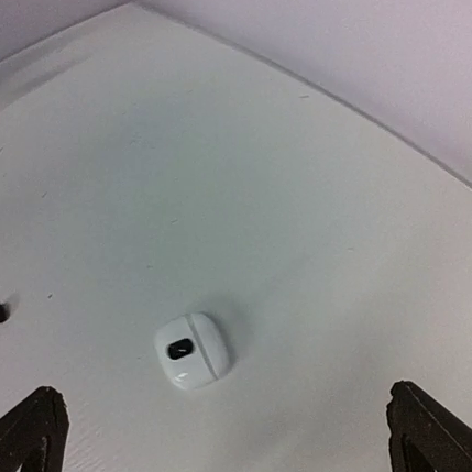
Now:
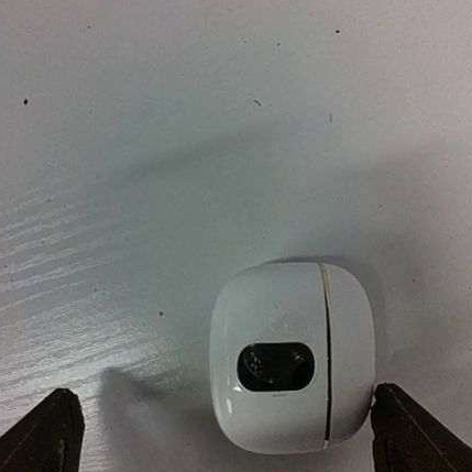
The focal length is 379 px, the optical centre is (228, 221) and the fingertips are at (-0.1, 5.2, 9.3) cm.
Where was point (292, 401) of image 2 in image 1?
[191, 360]
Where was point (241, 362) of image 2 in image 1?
[168, 352]
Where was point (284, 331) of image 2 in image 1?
[179, 336]
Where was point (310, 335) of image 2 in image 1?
[189, 334]
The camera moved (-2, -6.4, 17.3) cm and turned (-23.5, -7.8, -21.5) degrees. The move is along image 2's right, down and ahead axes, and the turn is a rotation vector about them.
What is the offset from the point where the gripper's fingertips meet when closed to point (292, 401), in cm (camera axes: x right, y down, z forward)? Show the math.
Same point in image 1: (191, 360)
Lens distortion: large, but it mostly cancels out here
Corrected for the turn = (191, 360) rotated by (23.5, 7.8, 21.5) degrees = (226, 189)
Shift in y = 189 - 401 = -212 px
Pixels from centre = 189 - 221 = -32 px
Depth = (focal length * move down - pixels from centre * move ahead) / shift = (379 * (-6.4) - (-32) * 17.3) / (-212) = (-2425.6 - (-553.6)) / (-212) = -1872 / (-212) = 8.8 cm
Right of the camera ≈ 1.6 cm
Down from the camera ≈ 4.6 cm
Offset = (right, down, depth) - fingertips = (1.6, 4.6, 8.8) - (-0.1, 5.2, 9.3) = (1.7, -0.6, -0.5) cm
Between the fingers? yes
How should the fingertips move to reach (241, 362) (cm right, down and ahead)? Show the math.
Same point in image 1: (168, 352)
Lens distortion: small
Corrected for the turn = (168, 352) rotated by (23.5, 7.8, 21.5) degrees = (208, 174)
Shift in y = 174 - 362 = -188 px
Pixels from centre = 174 - 221 = -47 px
Depth = (focal length * move down - pixels from centre * move ahead) / shift = (379 * (-6.4) - (-47) * 17.3) / (-188) = (-2425.6 - (-813.1)) / (-188) = -1612.5 / (-188) = 8.6 cm
Right of the camera ≈ 0.3 cm
Down from the camera ≈ 3.4 cm
Offset = (right, down, depth) - fingertips = (0.3, 3.4, 8.6) - (-0.1, 5.2, 9.3) = (0.4, -1.8, -0.7) cm
Between the fingers? no
